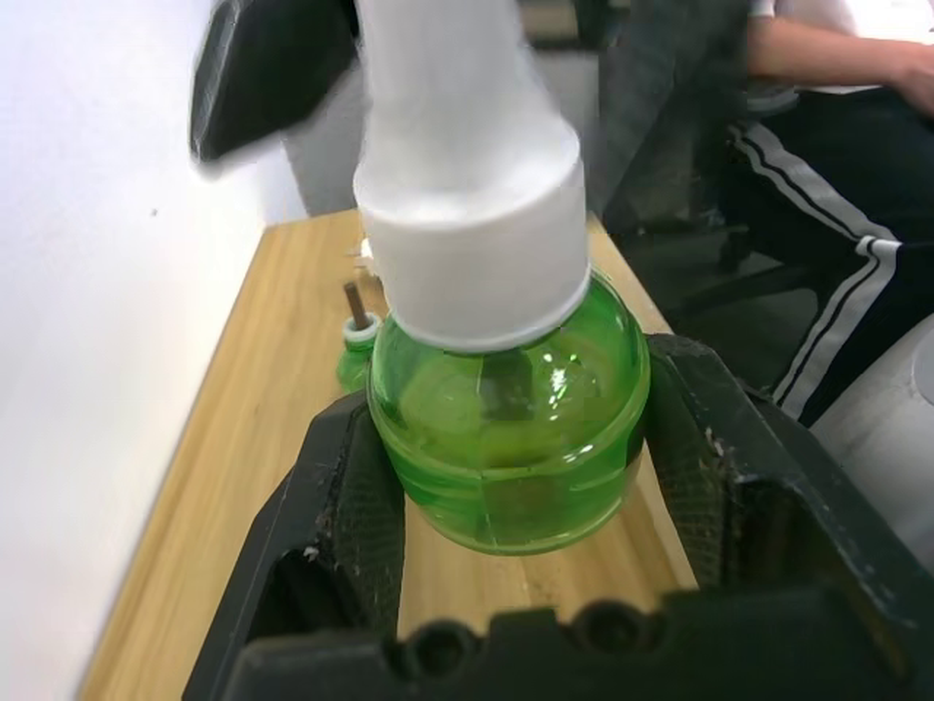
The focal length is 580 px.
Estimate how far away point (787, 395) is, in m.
0.83
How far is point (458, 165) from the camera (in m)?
0.06
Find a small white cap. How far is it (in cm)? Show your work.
Position in the image: (469, 183)
Edges: (354, 180), (581, 166)
Size in pixels = √((581 − 354)² + (180 − 166)²) = 227 px
Real size ≈ 2.6 cm
Distance = focal length × real size ÷ size in pixels = 580 × 2.6 ÷ 227 = 6.6 cm
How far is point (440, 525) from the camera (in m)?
0.09
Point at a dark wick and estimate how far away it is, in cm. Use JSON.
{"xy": [358, 310], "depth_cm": 29.4}
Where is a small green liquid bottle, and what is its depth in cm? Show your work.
Position in the image: (514, 446)
Edges: (387, 450), (646, 398)
Size in pixels = √((646 − 387)² + (450 − 398)²) = 264 px
Real size ≈ 3.8 cm
Distance = focal length × real size ÷ size in pixels = 580 × 3.8 ÷ 264 = 8.3 cm
